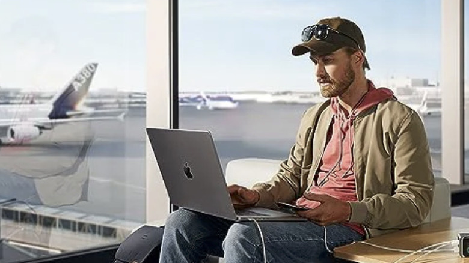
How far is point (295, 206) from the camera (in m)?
2.363
